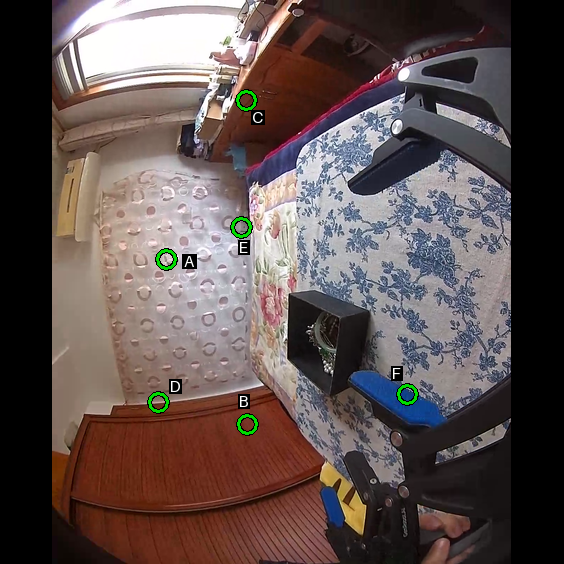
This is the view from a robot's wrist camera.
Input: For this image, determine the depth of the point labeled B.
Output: About 1087 mm.
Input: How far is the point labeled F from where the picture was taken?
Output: About 72 mm.
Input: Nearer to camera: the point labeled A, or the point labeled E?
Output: The point labeled A.
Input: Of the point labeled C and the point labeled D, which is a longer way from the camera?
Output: The point labeled D.
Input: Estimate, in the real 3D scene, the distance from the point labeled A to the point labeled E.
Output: About 820 mm.
